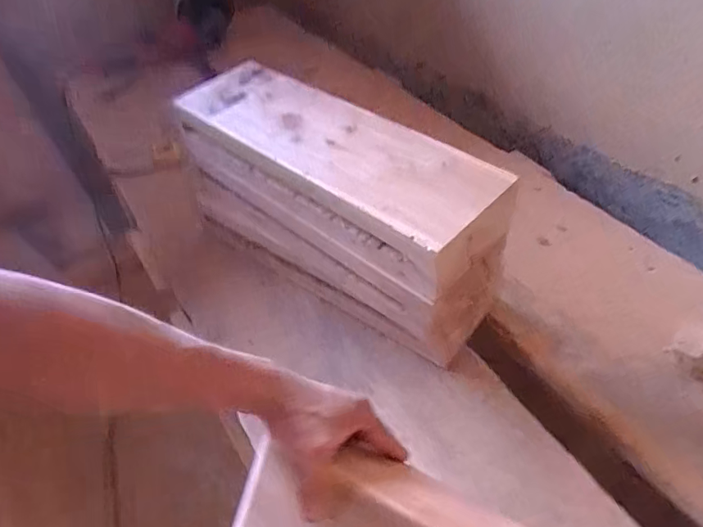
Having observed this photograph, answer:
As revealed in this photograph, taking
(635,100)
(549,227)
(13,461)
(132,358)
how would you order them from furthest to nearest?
(13,461) → (635,100) → (549,227) → (132,358)

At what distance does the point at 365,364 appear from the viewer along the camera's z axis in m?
0.665

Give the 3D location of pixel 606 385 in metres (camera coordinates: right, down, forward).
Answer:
(0.336, 0.161, 0.643)

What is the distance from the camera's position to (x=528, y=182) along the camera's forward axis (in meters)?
0.883

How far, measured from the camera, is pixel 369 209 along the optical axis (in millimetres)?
530

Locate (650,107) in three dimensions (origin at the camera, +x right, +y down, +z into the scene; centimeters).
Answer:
(54.8, -28.7, 89.8)

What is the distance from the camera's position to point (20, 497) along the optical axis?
45.98 inches

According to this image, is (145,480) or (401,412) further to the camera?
(145,480)

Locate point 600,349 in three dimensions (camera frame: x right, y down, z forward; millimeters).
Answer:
(344, 119, 674)

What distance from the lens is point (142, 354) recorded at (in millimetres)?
382

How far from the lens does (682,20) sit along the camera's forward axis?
30.21 inches

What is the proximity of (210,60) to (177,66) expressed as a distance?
0.166m

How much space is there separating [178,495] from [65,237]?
729 mm

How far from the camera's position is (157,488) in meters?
1.229

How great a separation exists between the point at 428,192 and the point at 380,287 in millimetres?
133

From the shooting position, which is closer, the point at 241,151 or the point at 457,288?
the point at 457,288

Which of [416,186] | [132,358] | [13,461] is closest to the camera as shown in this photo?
[132,358]

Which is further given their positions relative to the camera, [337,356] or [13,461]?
[13,461]

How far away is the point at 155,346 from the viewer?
38.3 centimetres

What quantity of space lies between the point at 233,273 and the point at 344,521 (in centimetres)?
52.9

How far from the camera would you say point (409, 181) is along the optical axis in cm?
56.0

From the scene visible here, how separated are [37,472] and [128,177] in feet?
2.455

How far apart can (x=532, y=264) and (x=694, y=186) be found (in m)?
0.294
